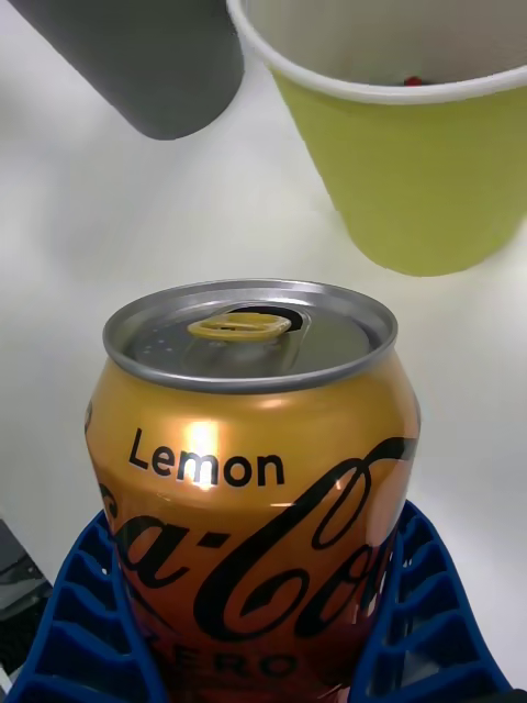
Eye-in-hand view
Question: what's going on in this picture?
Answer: a blue gripper is around an opened lemon coca-cola zero can on a white surface, with a yellow-green container and a dark grey one behind it.

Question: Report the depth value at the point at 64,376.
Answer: 0.467 m

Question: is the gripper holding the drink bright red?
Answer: no, the gripper is blue

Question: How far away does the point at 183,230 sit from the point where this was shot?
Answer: 0.468 m

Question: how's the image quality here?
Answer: a bit soft and grainy

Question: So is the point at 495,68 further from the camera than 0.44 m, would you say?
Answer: nope

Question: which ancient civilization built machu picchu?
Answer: the inca

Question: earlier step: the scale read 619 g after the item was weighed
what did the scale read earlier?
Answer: 619 g

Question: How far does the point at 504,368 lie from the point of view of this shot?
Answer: 0.334 m

